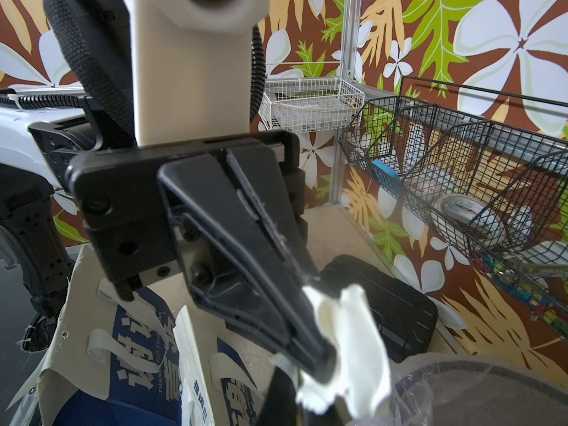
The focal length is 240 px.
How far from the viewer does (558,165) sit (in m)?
0.272

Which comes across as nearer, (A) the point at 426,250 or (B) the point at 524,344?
(B) the point at 524,344

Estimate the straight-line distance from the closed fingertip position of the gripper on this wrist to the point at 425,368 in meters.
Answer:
0.178

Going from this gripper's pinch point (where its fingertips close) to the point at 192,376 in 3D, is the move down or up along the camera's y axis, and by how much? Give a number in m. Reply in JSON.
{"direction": "down", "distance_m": 0.090}

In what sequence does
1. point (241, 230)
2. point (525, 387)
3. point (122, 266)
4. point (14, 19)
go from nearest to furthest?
point (241, 230) < point (122, 266) < point (525, 387) < point (14, 19)

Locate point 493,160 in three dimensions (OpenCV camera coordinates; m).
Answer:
(0.346, -0.080, 0.372)

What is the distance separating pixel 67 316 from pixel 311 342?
0.339 meters

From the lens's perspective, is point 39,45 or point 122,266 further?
point 39,45

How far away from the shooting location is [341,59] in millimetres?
713

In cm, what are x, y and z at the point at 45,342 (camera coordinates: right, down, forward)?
(-48.8, 24.9, 52.0)

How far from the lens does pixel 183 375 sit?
253 mm

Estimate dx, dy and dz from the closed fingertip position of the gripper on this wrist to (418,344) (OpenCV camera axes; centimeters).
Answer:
(23.9, 17.2, 32.5)

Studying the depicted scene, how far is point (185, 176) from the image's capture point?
8.5 centimetres

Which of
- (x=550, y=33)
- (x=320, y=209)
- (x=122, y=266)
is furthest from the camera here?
(x=320, y=209)

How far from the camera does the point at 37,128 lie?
0.192 metres

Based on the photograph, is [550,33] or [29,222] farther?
[29,222]

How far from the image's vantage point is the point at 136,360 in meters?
0.337

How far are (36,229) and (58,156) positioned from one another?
322mm

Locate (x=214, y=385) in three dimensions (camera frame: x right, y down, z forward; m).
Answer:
(-0.065, 0.152, 0.230)

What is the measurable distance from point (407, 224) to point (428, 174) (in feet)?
0.491

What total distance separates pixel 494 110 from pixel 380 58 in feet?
1.095

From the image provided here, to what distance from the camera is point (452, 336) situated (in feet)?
1.657

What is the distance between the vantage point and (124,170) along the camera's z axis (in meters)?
0.083

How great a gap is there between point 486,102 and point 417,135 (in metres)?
0.152

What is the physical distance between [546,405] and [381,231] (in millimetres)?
558

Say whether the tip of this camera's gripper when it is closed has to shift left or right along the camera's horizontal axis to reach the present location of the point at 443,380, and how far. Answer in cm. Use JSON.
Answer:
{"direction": "right", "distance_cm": 13.2}

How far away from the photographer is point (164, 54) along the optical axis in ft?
0.280
